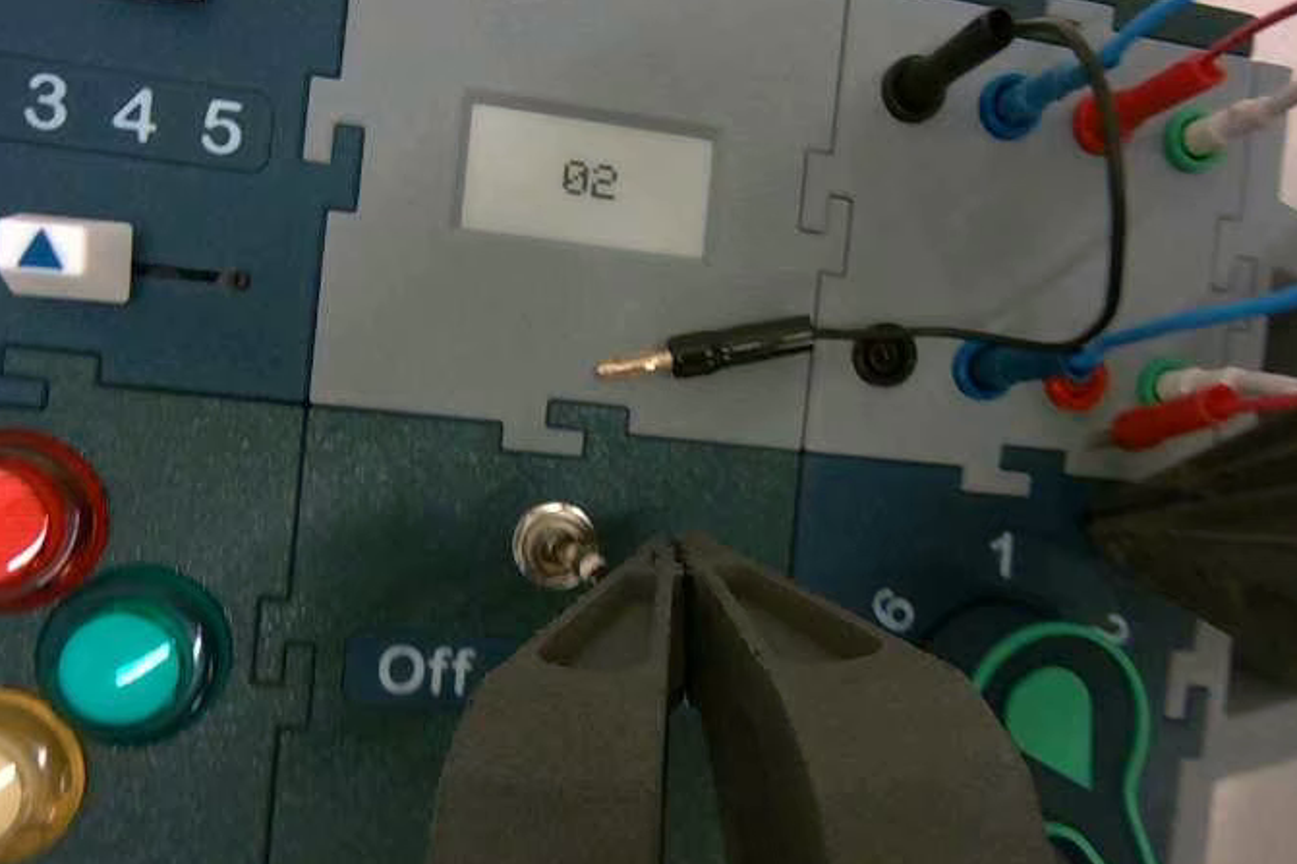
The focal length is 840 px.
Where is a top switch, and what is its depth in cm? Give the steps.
Location: (555, 544)
Opposite edges: (541, 503), (568, 587)
Size in pixels = sqrt((568 - 541)^2 + (587 - 503)^2) = 88 px
Physical size ≈ 1.9 cm
Depth = focal length * physical size / size in pixels = 840 * 1.9 / 88 = 18.1 cm
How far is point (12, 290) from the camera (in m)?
0.15
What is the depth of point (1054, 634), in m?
0.17
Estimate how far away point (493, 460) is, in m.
0.17
